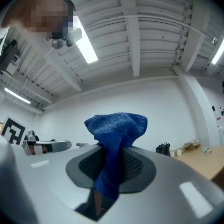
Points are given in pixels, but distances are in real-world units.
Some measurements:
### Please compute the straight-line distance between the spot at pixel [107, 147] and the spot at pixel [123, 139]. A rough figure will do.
roughly 3 cm

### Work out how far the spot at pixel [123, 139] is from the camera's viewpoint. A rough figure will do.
The depth is 9 cm.

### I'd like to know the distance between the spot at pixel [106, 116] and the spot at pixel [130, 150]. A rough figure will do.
It comes to 6 cm.

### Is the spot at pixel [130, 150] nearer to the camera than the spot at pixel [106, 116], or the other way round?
That would be the spot at pixel [130, 150].

